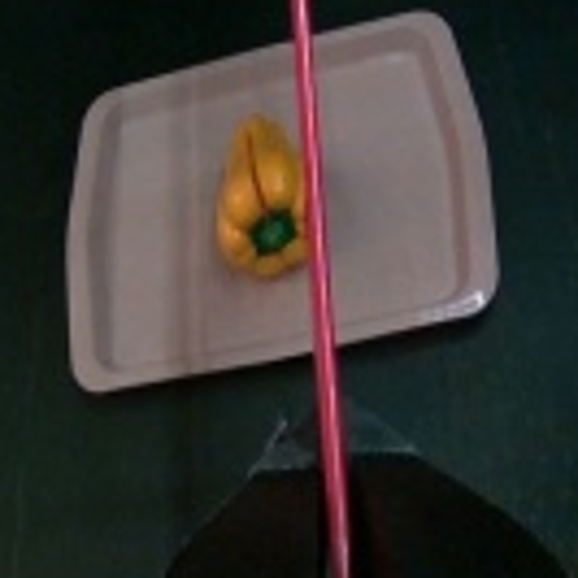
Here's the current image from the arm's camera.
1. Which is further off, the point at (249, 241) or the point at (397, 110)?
The point at (397, 110)
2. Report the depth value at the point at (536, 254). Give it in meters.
0.344 m
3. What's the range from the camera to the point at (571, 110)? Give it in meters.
0.374 m
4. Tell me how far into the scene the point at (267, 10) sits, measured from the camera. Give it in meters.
0.440 m
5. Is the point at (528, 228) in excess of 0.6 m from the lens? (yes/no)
No
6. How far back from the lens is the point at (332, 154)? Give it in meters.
0.389 m
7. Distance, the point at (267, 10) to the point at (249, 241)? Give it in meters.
0.155 m
